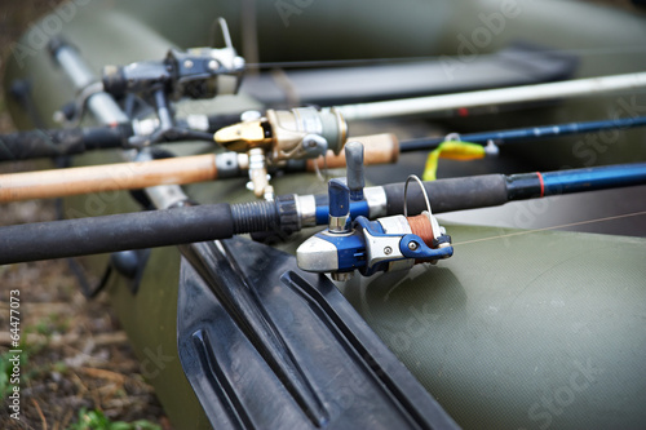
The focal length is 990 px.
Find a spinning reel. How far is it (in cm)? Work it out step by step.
Pixel: (371, 234)
Endpoints: (301, 244), (450, 239)
Size in pixels = √((450 − 301)² + (244 − 239)²) = 149 px
Physical size ≈ 11.3 cm
Depth = focal length × physical size ÷ size in pixels = 990 × 11.3 ÷ 149 = 75.1 cm
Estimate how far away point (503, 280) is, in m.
0.770
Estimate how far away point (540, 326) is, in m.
0.736
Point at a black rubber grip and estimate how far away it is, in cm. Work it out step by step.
Pixel: (448, 194)
Endpoints: (388, 200), (505, 189)
Size in pixels = √((505 − 388)² + (200 − 189)²) = 118 px
Physical size ≈ 9.8 cm
Depth = focal length × physical size ÷ size in pixels = 990 × 9.8 ÷ 118 = 82.2 cm
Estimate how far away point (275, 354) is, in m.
0.742
